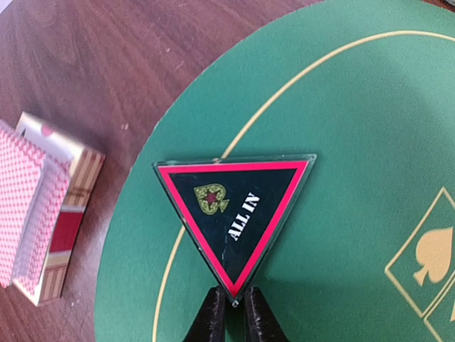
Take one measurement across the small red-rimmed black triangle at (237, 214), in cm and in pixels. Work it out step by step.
Real span ~ 5.3 cm
Opposite edges: (234, 159), (242, 290)
Span in pixels = sqrt((242 - 234)**2 + (290 - 159)**2) = 131 px
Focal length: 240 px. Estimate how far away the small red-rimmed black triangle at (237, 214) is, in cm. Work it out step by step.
Depth = focal length * real span / span in pixels = 240 * 5.3 / 131 = 9.7 cm
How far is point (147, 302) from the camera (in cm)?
9.7
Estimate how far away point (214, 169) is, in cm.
9.4
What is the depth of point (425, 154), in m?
0.10
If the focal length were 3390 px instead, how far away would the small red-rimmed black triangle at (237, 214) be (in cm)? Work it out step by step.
Depth = focal length * real span / span in pixels = 3390 * 5.3 / 131 = 137.2 cm
